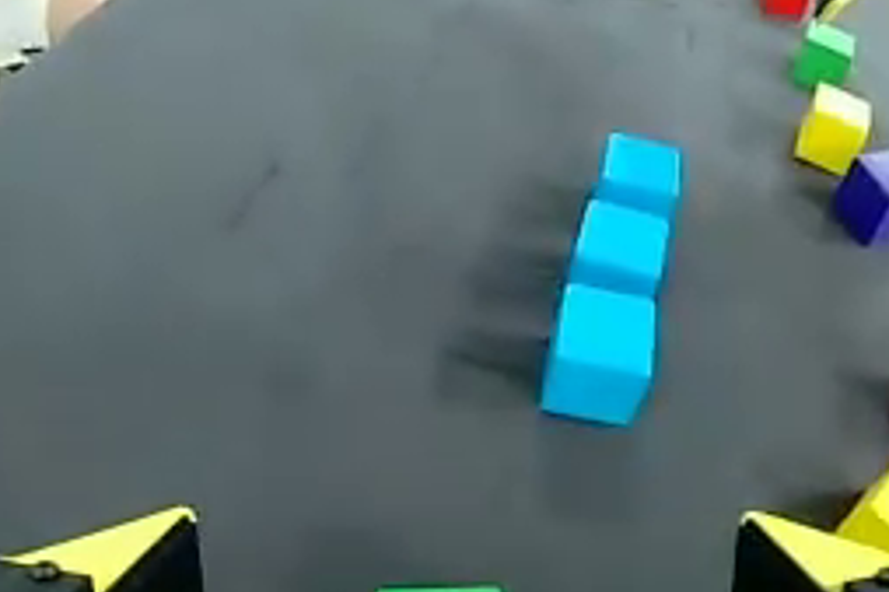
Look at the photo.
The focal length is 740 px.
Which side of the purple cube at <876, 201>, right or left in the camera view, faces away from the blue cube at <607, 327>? right
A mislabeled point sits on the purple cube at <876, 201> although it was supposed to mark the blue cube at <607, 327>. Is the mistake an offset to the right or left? right
